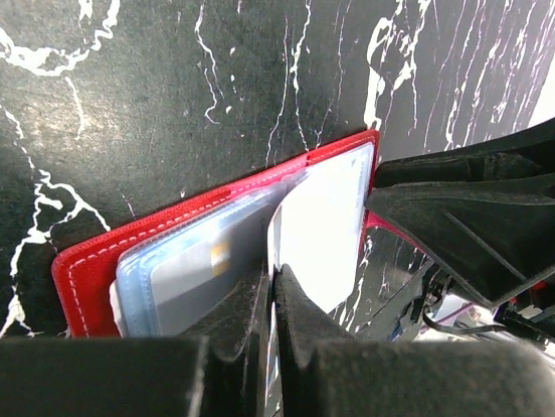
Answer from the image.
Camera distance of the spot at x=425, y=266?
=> about 0.403 meters
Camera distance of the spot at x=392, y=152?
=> about 0.232 meters
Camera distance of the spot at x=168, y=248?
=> about 0.117 meters
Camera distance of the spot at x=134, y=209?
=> about 0.108 meters
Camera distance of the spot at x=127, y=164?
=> about 0.102 meters
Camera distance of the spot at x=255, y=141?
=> about 0.137 meters
